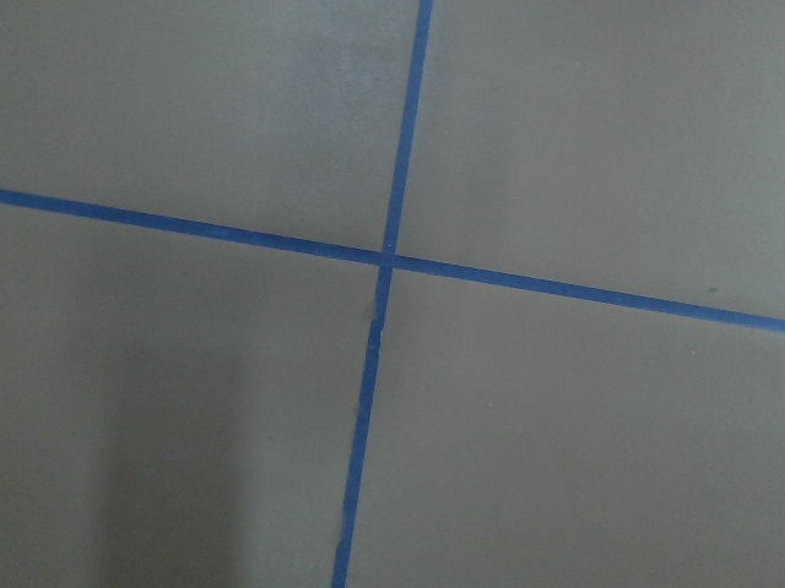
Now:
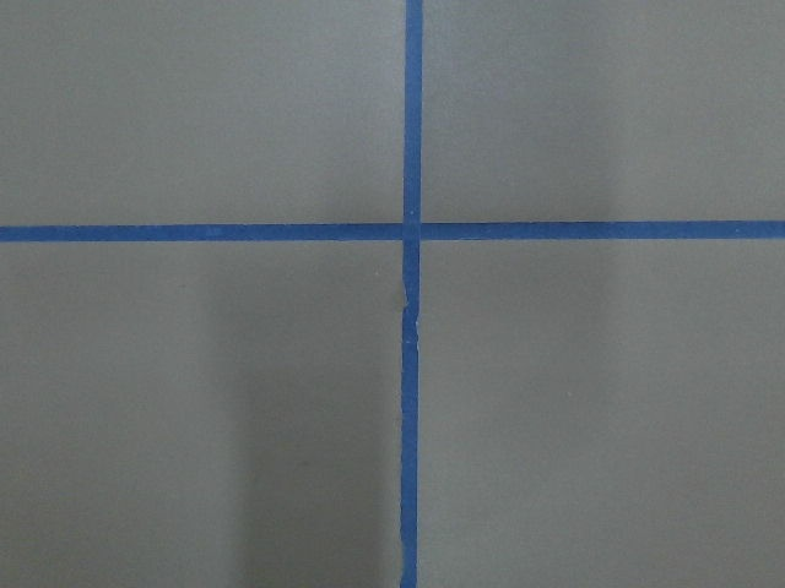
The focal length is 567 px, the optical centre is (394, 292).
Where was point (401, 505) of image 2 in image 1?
[347, 482]
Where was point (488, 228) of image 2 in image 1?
[446, 268]
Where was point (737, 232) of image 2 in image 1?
[619, 300]
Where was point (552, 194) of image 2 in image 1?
[496, 250]
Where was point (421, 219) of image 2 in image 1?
[396, 252]
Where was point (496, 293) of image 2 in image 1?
[445, 319]
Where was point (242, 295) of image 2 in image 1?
[237, 290]
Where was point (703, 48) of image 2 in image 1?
[611, 166]
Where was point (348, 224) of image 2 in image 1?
[337, 246]
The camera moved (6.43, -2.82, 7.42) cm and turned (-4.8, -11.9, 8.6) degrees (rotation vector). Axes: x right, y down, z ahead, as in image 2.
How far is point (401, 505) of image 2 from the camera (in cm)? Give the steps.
Same point in image 1: (347, 482)
Lens distortion: small
Without the rotation = (347, 482) rotated by (4.8, 11.9, -8.6) degrees = (490, 428)
Disparity in x = 490 - 401 = 89 px
Pixels from centre = 490 - 394 = 96 px
Depth = (focal length * move right - pixels from centre * move ahead) / disparity = (567 * 6.43 - 96 * 7.42) / 89 = (3645.81 - 712.32) / 89 = 2933.49 / 89 = 33.0 cm
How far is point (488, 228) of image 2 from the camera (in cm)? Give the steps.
Same point in image 1: (446, 268)
Lens distortion: small
Without the rotation = (446, 268) rotated by (4.8, 11.9, -8.6) degrees = (561, 201)
Disparity in x = 561 - 488 = 73 px
Pixels from centre = 561 - 394 = 167 px
Depth = (focal length * move right - pixels from centre * move ahead) / disparity = (567 * 6.43 - 167 * 7.42) / 73 = (3645.81 - 1239.14) / 73 = 2406.67 / 73 = 33.0 cm
